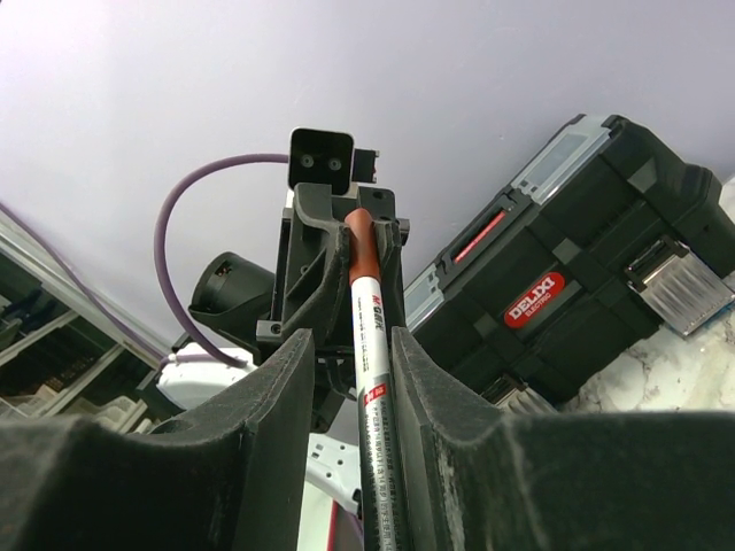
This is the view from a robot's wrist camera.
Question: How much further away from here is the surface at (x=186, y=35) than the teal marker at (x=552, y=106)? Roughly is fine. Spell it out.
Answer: not visible

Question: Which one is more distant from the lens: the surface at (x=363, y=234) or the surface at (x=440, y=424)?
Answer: the surface at (x=363, y=234)

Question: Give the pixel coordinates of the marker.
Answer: (x=372, y=379)

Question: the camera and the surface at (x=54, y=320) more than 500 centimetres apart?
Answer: no

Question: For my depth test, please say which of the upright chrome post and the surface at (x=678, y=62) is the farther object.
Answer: not in the image

